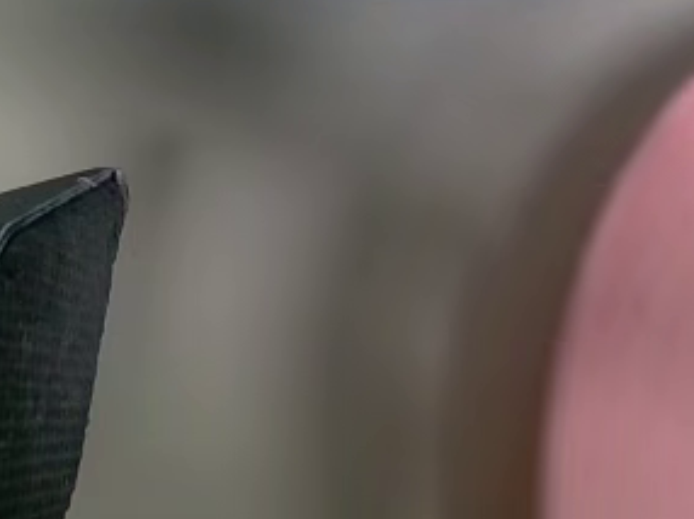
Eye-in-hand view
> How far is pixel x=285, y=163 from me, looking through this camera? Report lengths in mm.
144 mm
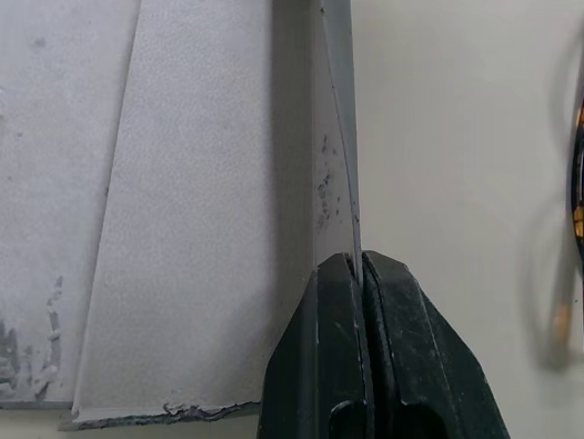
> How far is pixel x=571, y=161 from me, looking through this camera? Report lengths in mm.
123 mm
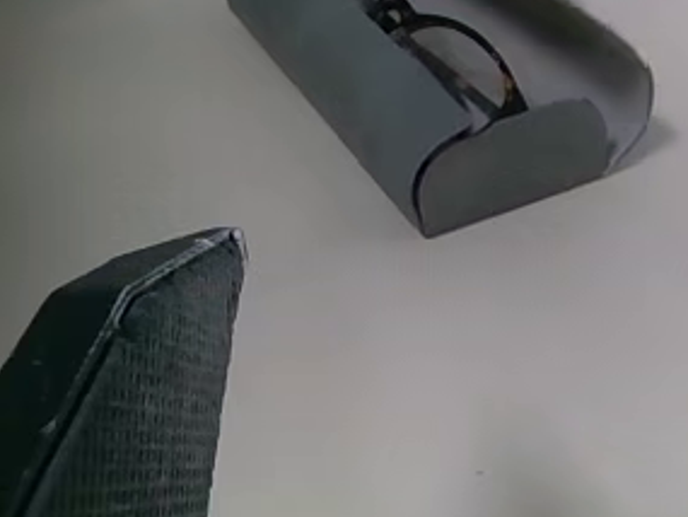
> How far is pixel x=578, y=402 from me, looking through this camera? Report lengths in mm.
187 mm
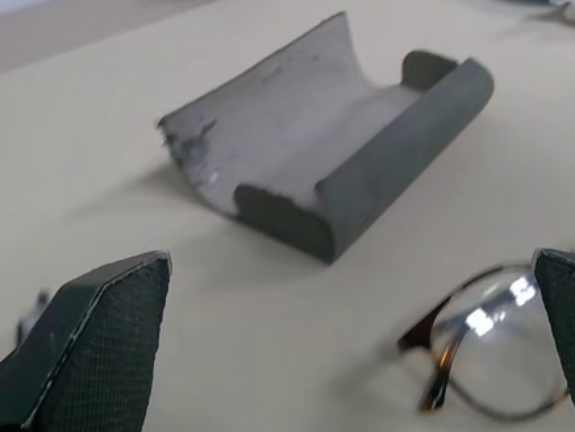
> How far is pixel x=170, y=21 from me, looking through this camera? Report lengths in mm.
487 mm
